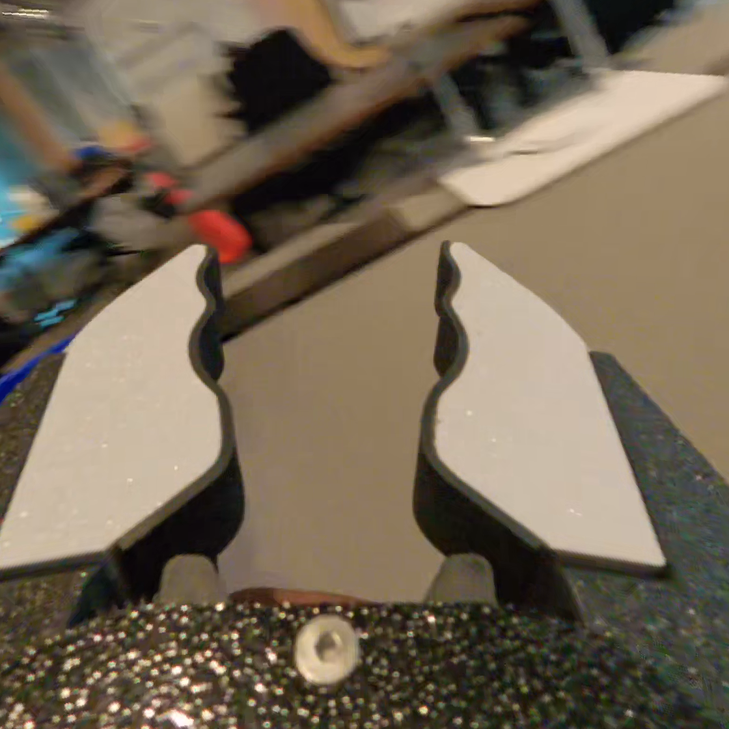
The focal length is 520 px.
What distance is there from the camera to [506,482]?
0.075 metres

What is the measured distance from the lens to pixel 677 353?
0.261 metres

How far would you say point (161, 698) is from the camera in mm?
50

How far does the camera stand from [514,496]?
0.073 metres

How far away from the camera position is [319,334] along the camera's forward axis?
1.418 feet

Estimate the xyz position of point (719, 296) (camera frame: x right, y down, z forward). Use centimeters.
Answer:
(17.7, -3.7, 27.4)

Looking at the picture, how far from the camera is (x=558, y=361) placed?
9.5cm

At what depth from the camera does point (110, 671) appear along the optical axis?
51 millimetres

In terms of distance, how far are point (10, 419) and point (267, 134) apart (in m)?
2.237

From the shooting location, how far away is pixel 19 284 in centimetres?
416.6

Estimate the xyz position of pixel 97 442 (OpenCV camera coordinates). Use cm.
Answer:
(-3.9, 1.0, 7.5)

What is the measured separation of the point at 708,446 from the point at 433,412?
0.188 metres

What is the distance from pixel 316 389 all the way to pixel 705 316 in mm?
233

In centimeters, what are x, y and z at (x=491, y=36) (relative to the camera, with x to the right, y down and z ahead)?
(38.3, -101.0, 150.6)

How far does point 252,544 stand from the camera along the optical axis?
0.975 ft
